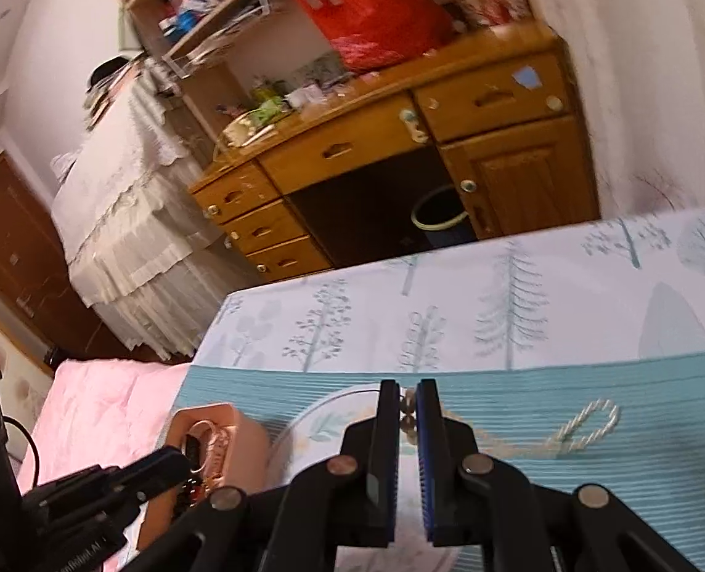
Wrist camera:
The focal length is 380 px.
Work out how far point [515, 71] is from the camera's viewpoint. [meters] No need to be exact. Around 0.64 meters.
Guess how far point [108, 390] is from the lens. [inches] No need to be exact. Around 38 inches.
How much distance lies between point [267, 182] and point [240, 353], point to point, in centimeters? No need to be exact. Around 73 centimeters.
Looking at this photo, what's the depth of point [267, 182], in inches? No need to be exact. Around 43 inches.
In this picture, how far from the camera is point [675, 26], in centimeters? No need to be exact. Around 20 centimeters.
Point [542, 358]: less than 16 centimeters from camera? No.
